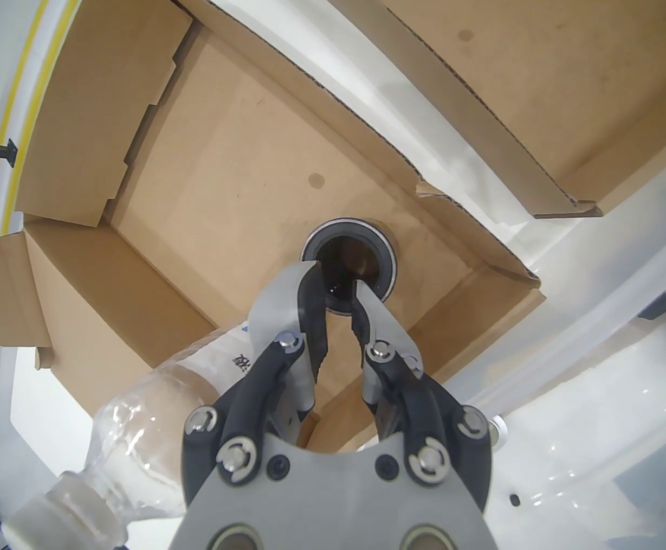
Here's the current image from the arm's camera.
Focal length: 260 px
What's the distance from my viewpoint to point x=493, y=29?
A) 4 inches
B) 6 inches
B
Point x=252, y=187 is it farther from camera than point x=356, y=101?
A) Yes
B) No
A
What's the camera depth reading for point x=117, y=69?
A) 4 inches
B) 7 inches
B
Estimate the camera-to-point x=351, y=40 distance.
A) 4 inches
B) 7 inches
B
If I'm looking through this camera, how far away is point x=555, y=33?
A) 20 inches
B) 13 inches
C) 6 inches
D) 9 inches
C
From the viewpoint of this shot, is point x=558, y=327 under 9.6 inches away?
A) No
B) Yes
B
